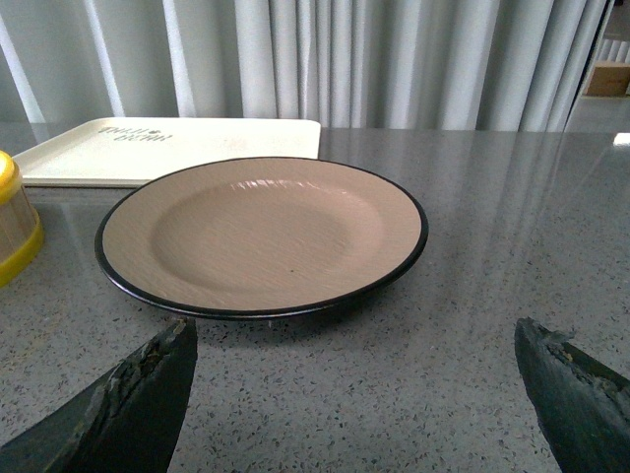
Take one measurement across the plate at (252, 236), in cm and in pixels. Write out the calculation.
True size ≈ 21.2 cm
Edge pixels: (95, 238), (426, 238)
Size in pixels = 426 - 95 = 331 px
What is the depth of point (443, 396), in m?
0.205
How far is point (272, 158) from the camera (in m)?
0.371
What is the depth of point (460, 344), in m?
0.237
